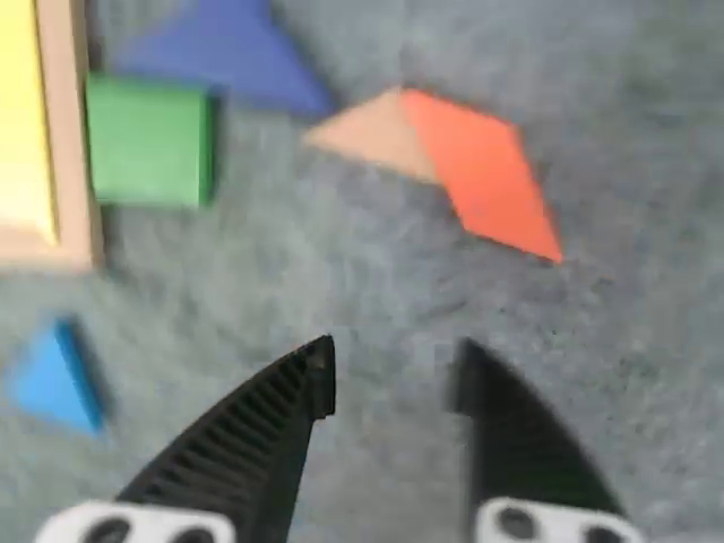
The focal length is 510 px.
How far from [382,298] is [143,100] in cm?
9.9

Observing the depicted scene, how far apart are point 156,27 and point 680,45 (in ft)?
0.534

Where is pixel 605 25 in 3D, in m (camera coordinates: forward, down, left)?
(0.161, -0.075, -0.078)

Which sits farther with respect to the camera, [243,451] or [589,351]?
[589,351]

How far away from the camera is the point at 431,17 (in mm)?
158

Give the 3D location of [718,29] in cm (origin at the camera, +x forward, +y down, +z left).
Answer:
(16.1, -7.5, -11.5)

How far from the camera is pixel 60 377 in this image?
17.9 cm

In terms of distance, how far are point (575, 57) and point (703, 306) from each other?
0.333 feet

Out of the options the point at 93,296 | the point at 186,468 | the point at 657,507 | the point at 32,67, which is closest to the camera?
the point at 186,468

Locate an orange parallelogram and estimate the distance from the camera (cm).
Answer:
[485,172], 16.4 cm

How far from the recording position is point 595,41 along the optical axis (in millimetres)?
162

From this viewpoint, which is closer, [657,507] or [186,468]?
[186,468]

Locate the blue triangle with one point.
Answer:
(55, 377)

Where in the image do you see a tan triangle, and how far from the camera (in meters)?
(372, 135), 0.160 meters

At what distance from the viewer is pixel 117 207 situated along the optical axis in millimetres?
169

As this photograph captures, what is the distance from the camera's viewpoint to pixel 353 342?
0.186m

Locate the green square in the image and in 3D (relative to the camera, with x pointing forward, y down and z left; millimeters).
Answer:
(148, 140), at (157, -38, 63)

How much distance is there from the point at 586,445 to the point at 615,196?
98mm

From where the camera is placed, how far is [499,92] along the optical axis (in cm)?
16.5

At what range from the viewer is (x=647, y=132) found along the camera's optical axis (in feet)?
0.558

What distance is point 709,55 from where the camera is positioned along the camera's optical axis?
0.536 feet
